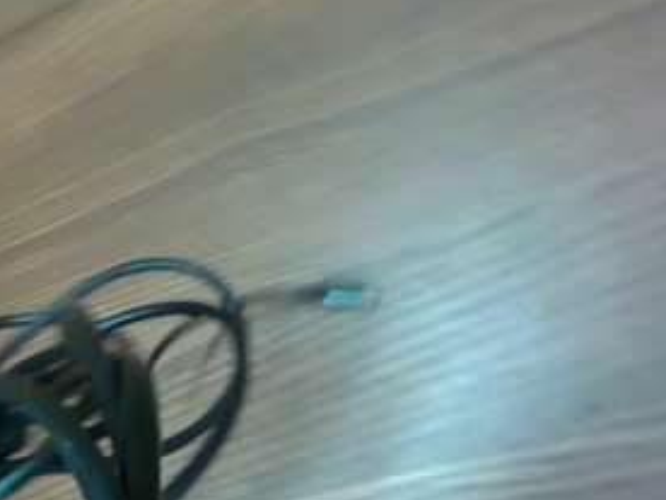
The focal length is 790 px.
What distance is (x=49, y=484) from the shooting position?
1.549 ft

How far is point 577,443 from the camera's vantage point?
1.412 ft

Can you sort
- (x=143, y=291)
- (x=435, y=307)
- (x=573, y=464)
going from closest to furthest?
(x=573, y=464)
(x=435, y=307)
(x=143, y=291)

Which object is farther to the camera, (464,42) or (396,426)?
(464,42)

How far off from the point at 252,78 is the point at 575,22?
187 mm

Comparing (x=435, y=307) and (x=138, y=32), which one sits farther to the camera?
(x=138, y=32)

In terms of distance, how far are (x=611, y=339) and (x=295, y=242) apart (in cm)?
17.6

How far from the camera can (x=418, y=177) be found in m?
0.48

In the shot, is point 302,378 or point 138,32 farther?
point 138,32

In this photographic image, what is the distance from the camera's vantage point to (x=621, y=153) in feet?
1.51

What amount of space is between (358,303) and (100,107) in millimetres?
226

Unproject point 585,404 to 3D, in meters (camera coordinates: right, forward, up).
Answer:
(0.126, 0.435, -0.080)

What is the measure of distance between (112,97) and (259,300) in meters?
0.18

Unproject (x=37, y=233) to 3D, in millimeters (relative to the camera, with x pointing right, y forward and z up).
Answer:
(-203, 515, 13)

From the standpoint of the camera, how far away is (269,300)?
47.5cm

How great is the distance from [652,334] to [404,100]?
0.18 m

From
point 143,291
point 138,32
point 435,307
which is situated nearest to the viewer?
point 435,307

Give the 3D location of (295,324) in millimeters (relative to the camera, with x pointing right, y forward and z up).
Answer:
(-23, 469, -44)

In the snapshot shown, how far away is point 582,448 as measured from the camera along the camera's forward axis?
16.91 inches

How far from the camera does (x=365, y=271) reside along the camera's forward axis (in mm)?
470

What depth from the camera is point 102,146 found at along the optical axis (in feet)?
1.71

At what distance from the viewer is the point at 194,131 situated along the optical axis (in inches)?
20.09

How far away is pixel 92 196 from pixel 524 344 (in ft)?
0.93
